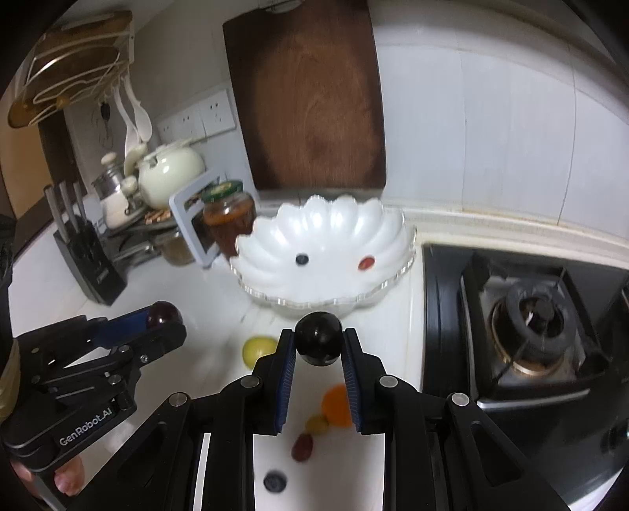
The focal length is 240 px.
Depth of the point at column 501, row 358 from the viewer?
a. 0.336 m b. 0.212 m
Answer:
b. 0.212 m
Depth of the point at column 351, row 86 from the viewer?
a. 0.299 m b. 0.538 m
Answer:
a. 0.299 m
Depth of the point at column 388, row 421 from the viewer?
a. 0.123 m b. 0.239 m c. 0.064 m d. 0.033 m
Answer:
c. 0.064 m
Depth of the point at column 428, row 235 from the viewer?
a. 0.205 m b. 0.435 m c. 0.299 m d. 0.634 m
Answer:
b. 0.435 m
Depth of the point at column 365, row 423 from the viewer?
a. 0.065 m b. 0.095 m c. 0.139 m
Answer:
a. 0.065 m
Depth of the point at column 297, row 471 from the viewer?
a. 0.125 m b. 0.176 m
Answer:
b. 0.176 m
